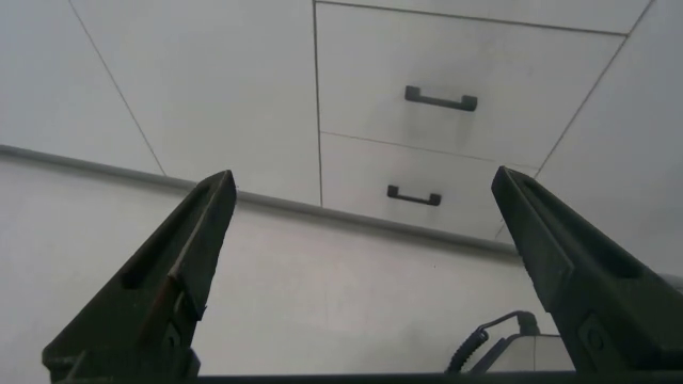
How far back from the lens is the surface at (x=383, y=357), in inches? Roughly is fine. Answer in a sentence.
From the lens, the surface at (x=383, y=357) is about 26 in away.
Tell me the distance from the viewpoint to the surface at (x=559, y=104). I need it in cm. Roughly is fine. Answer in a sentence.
The camera sees the surface at (x=559, y=104) at a depth of 46 cm.
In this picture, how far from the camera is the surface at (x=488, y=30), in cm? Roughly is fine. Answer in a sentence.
The estimated depth of the surface at (x=488, y=30) from the camera is 41 cm.
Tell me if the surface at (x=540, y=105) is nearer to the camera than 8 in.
no
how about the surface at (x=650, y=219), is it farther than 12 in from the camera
yes
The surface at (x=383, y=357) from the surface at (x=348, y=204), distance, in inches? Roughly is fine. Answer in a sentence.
distance from the surface at (x=383, y=357) to the surface at (x=348, y=204) is roughly 12 in
